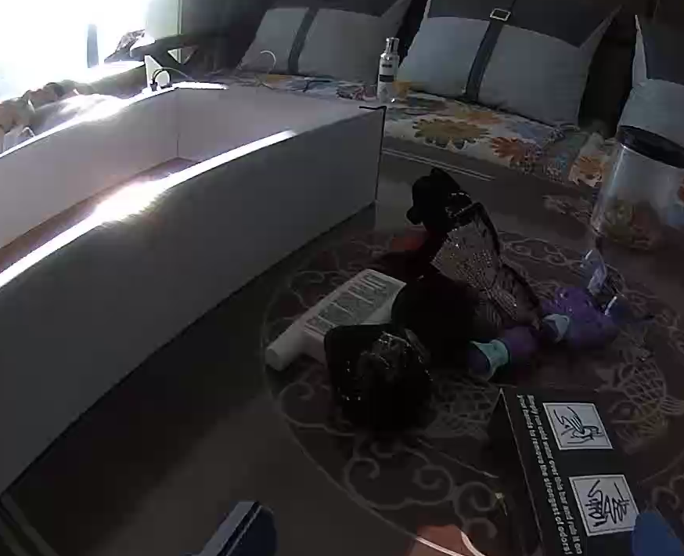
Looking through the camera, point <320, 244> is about 411 mm away.
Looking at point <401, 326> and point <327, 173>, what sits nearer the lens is point <401, 326>.
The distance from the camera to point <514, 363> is 276 mm.
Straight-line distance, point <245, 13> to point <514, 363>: 1859 mm.
